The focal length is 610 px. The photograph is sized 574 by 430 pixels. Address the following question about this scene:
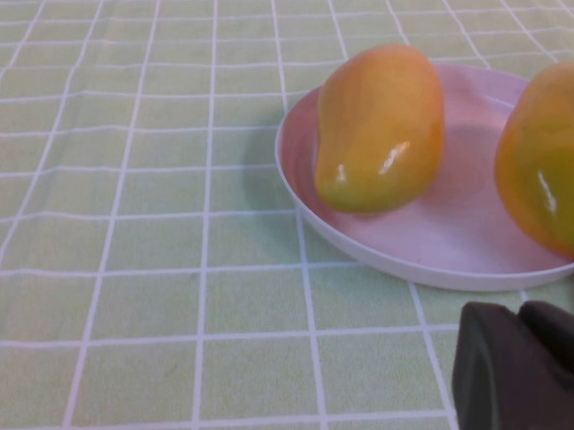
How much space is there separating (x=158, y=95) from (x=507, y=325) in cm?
34.2

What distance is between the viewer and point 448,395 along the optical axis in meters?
0.24

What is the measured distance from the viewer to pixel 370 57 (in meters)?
0.32

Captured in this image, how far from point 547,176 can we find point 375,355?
0.349ft

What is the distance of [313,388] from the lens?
23.9 cm

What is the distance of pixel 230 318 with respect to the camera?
0.869 feet

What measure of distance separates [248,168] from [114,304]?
0.11 m

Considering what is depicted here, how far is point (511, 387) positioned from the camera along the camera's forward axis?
3.17 inches

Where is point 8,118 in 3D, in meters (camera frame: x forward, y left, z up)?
(0.383, 0.175, 0.061)

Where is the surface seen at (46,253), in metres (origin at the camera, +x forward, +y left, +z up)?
(0.294, 0.116, -0.019)

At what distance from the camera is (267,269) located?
0.29m

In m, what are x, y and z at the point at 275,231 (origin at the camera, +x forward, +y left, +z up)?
(0.307, 0.006, -0.008)

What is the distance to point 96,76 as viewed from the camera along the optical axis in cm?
42.3

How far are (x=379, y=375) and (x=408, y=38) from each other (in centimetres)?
30.5

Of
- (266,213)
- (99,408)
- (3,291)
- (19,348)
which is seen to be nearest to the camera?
(99,408)

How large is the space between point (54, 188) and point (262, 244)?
122mm

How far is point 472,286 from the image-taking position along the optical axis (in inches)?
10.34

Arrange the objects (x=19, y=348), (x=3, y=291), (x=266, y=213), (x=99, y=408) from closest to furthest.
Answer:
1. (x=99, y=408)
2. (x=19, y=348)
3. (x=3, y=291)
4. (x=266, y=213)

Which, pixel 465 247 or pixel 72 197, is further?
pixel 72 197

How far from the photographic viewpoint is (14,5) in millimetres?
512

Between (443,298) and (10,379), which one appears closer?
(10,379)

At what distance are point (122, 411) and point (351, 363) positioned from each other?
0.09 m

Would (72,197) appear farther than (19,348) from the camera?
Yes
